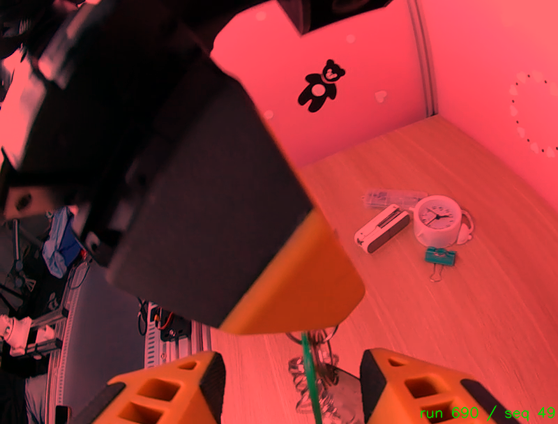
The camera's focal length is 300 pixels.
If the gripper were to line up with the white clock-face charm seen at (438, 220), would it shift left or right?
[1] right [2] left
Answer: [1] right
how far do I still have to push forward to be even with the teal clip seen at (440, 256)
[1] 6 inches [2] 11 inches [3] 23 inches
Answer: [2] 11 inches
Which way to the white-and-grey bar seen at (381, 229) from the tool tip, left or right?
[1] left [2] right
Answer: [2] right
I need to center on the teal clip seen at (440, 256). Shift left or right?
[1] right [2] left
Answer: [1] right
